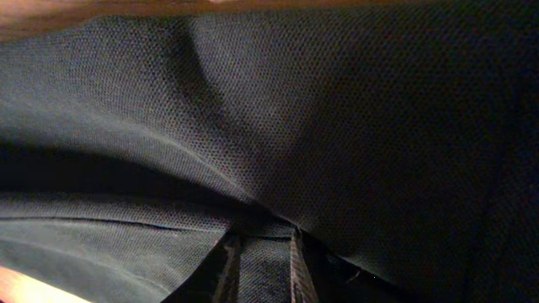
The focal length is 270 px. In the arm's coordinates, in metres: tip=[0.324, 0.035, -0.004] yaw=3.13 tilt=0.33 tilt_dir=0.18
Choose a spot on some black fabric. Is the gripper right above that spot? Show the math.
Black fabric: pixel (343, 118)
Spot straight below the gripper: (268, 246)
Offset right in the picture ≈ 0.019 m
Offset up in the picture ≈ 0.050 m
Picture right, in the arm's axes = (cos(yaw), sin(yaw)) = (cos(3.13), sin(3.13)) = (-1.000, 0.012)
Picture up, in the arm's axes = (-sin(yaw), cos(yaw)) = (-0.012, -1.000)
Move = offset right × picture right + offset up × picture up = 0.019 × (-1.000, 0.012) + 0.050 × (-0.012, -1.000) = (-0.020, -0.050) m
Target = tip + move = (0.324, 0.035) + (-0.020, -0.050) = (0.304, -0.015) m
Length of the move = √((-0.020)² + (-0.050)²) = 0.054 m
Lined up (within 0.02 m)? 0.054 ≥ 0.02, so no
